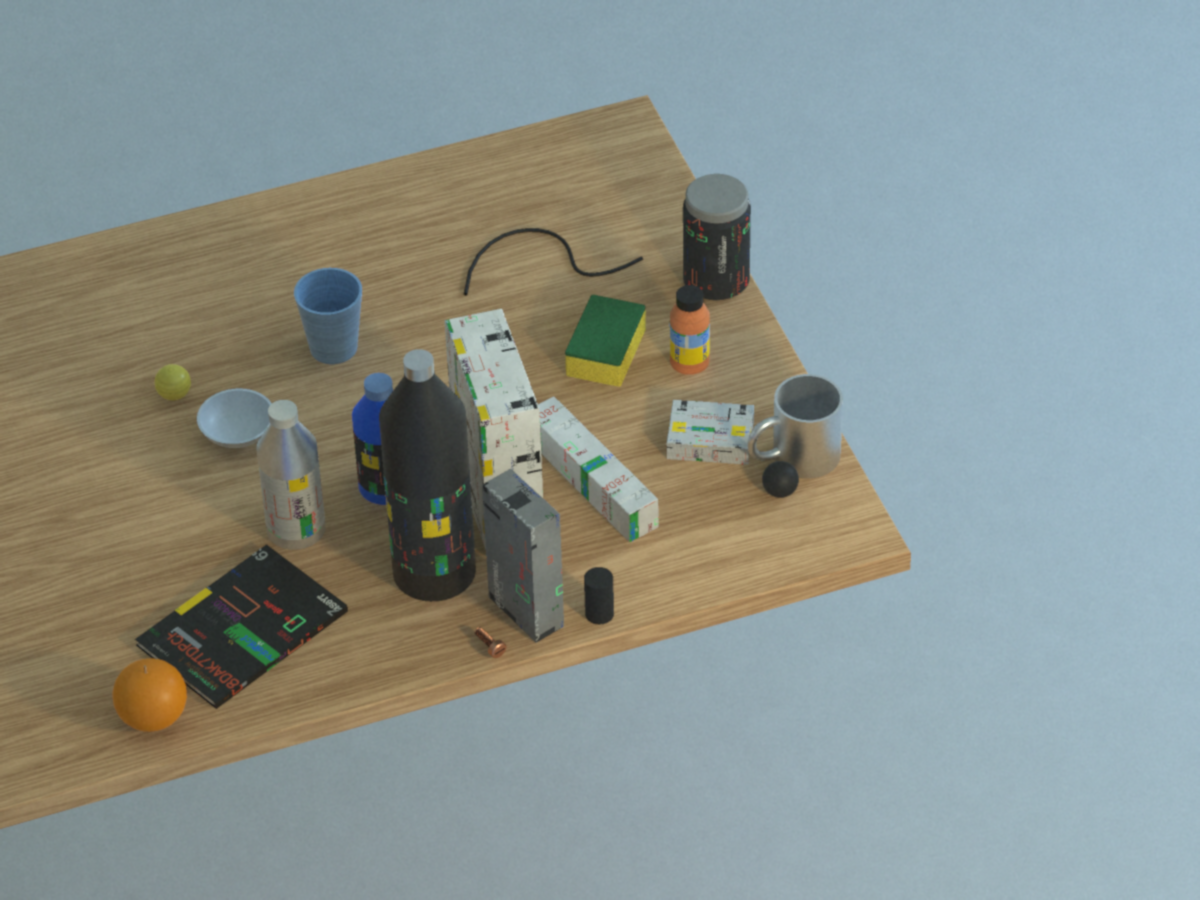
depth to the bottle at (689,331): 400 centimetres
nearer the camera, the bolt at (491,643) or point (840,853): the bolt at (491,643)
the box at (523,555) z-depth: 370 centimetres
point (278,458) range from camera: 379 centimetres
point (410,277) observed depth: 417 centimetres
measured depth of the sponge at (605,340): 404 centimetres
